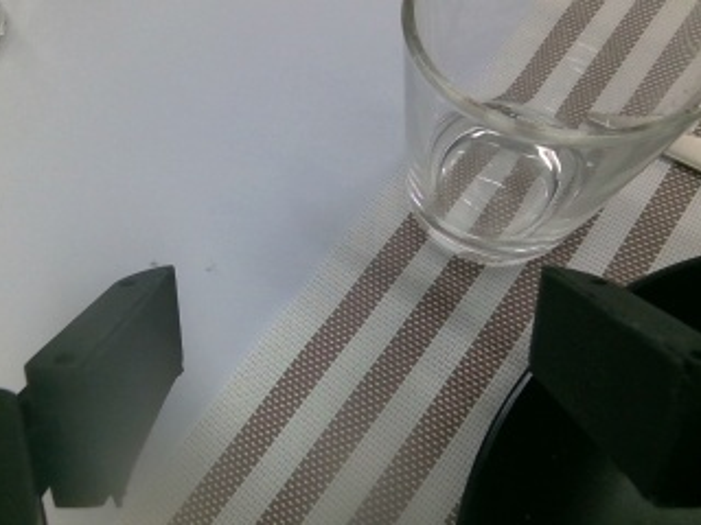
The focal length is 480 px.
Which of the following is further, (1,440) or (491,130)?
(491,130)

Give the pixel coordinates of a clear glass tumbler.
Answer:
[575, 121]

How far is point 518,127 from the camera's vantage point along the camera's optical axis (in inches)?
3.89

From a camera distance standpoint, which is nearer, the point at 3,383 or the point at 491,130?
the point at 491,130

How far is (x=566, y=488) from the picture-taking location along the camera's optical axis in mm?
141

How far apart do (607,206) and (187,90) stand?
184 millimetres

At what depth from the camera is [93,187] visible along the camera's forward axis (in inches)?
7.94

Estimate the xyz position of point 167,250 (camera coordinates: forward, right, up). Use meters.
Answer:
(0.188, -0.074, 0.005)

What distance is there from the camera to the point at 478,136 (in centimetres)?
10.7

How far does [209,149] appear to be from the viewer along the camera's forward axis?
204 mm

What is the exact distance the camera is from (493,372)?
0.539 feet

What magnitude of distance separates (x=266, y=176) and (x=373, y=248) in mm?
56

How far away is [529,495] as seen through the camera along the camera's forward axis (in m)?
0.14

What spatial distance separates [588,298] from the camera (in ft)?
0.27

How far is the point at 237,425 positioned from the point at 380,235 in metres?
0.09

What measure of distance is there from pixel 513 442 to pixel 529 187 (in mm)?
70

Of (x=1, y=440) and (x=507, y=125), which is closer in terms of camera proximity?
(x=1, y=440)

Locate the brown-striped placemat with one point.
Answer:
[366, 362]

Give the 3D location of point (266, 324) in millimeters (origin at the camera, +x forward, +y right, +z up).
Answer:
(175, -31, -23)
